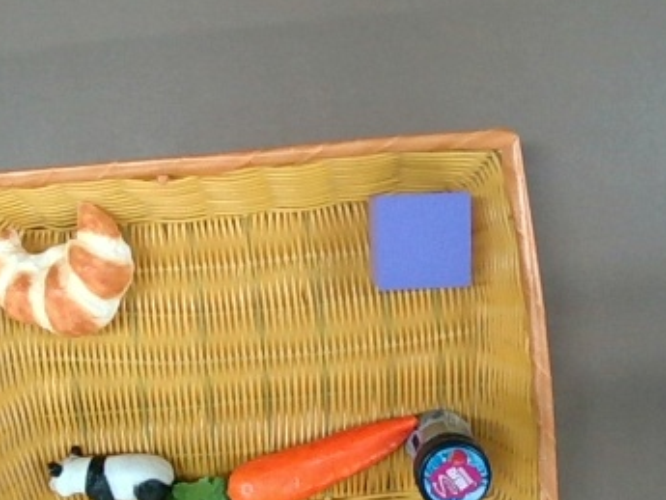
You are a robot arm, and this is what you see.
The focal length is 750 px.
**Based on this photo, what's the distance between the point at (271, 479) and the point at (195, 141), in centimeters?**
roughly 24.6 centimeters

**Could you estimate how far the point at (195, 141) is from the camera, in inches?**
roughly 21.5 inches

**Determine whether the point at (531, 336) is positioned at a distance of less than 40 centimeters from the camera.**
no

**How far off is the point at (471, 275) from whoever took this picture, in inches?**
roughly 20.8 inches

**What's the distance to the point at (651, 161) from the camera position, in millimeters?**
roughly 544 millimeters

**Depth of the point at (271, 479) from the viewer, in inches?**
roughly 20.1 inches

